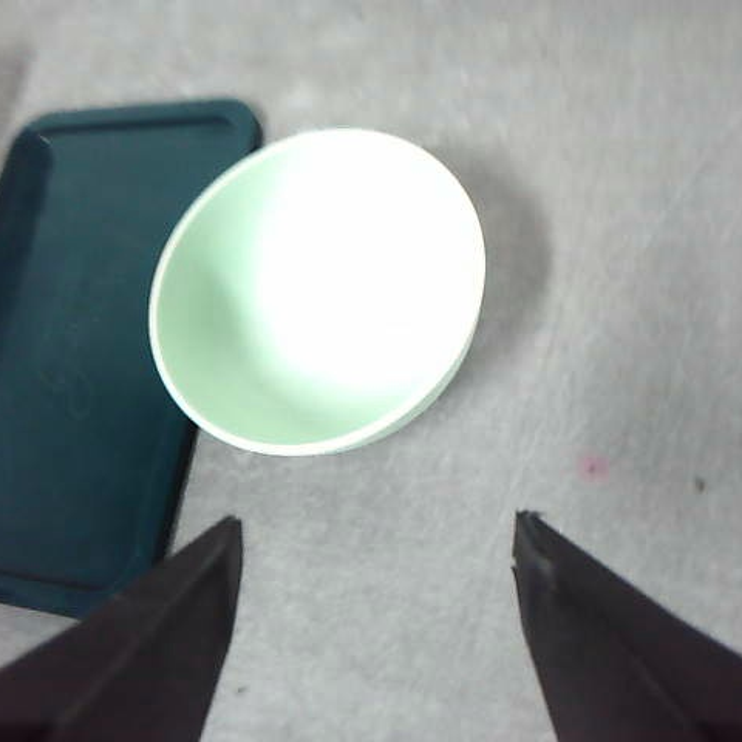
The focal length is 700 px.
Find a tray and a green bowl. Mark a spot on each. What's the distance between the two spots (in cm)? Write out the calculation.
Tray: pixel (37, 354), depth ≈ 35.9 cm
Green bowl: pixel (317, 288), depth ≈ 33.3 cm
Offset across the image ≈ 14.8 cm
Depth offset = 35.9 − 33.3 = 2.6 cm
Distance = √(offset across the image² + depth offset²) = √(14.8² + 2.6²) = 15.0 cm
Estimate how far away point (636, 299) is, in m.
0.285
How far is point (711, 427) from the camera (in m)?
0.261
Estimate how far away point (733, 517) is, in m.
0.249
